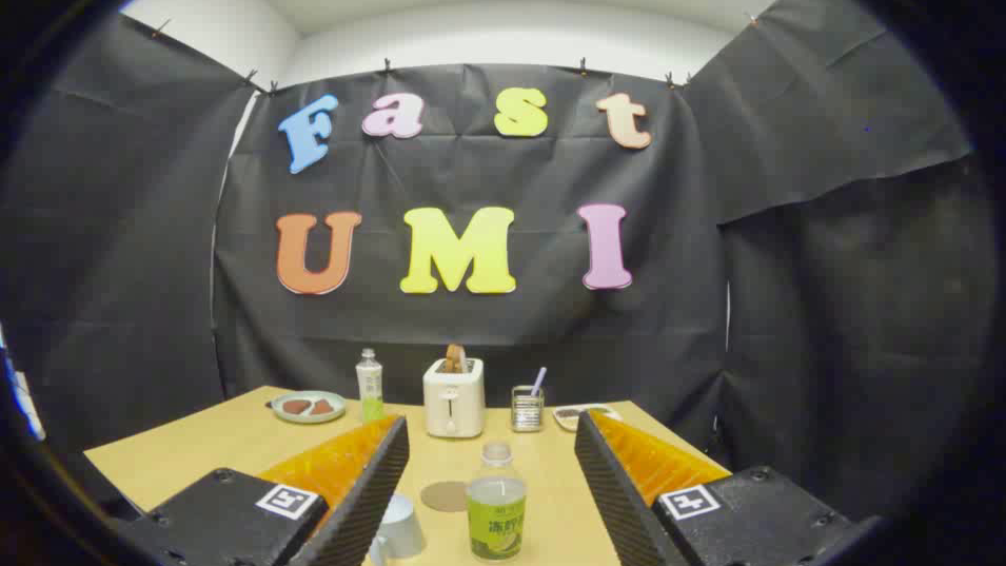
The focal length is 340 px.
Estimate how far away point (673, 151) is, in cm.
104.7
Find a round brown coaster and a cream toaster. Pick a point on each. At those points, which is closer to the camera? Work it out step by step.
Round brown coaster: pixel (446, 496), depth ≈ 41.7 cm
Cream toaster: pixel (454, 397), depth ≈ 66.8 cm
Comparison: 41.7 < 66.8
Closer to the camera: round brown coaster
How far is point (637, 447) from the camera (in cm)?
10.4
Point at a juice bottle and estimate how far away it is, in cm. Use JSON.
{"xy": [496, 516], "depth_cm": 24.6}
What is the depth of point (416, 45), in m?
1.131
